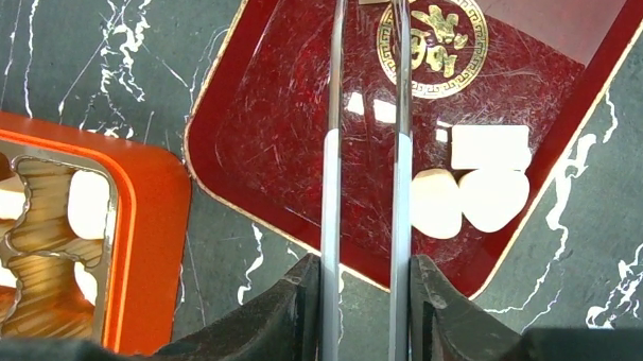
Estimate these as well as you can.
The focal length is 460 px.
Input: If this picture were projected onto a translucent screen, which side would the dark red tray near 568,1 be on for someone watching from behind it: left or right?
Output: left
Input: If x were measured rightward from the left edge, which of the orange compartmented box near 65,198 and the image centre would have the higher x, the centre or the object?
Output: the centre
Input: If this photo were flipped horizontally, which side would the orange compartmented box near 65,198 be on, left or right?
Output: right
